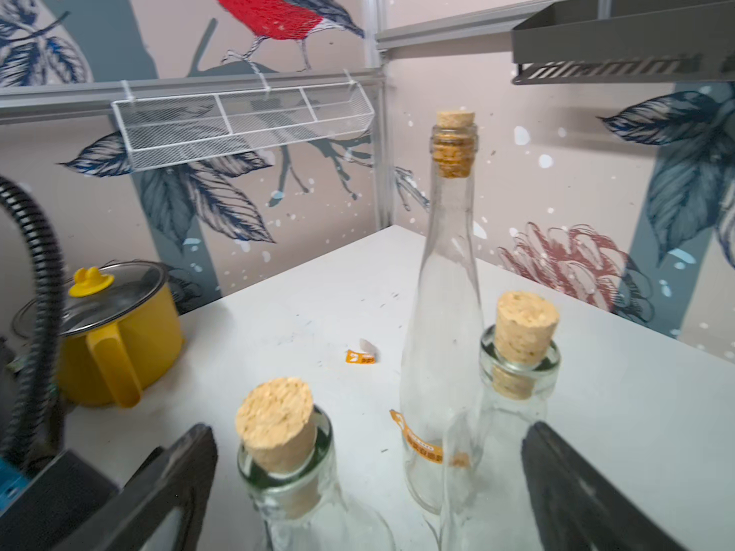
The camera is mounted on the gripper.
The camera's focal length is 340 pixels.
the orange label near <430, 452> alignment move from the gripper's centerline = Right: 0.05 metres and down: 0.18 metres
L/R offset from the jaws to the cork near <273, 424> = Left: 0.03 metres
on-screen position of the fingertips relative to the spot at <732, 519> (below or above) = Above
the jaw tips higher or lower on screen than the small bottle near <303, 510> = Higher
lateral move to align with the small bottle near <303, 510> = Left: 0.02 metres
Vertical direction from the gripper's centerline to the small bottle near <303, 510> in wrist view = Down
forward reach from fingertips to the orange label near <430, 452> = 0.12 metres
